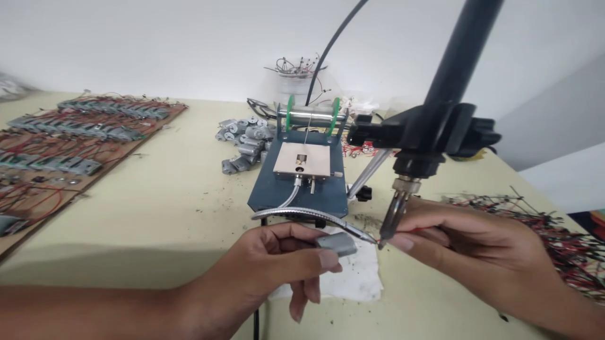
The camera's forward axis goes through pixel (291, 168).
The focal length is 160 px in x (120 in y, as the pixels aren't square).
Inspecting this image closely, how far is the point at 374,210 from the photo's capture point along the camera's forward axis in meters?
0.238

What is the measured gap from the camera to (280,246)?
0.165 m

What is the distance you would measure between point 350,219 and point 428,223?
11.9cm

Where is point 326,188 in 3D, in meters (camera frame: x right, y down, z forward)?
(0.042, 0.032, 0.187)

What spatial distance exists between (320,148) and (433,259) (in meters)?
0.162

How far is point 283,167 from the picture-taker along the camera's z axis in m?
0.177

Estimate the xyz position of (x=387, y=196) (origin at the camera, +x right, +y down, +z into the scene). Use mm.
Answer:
(158, 63, 256)

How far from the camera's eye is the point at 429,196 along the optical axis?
0.844ft

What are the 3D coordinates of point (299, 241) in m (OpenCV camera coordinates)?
(0.008, 0.104, 0.165)

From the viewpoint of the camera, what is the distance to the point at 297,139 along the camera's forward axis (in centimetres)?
24.6

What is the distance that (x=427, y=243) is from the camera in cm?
11.3

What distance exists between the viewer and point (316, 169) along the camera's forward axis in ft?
0.574

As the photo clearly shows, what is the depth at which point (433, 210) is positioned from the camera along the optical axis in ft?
0.398

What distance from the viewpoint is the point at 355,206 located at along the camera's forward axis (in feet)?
0.791
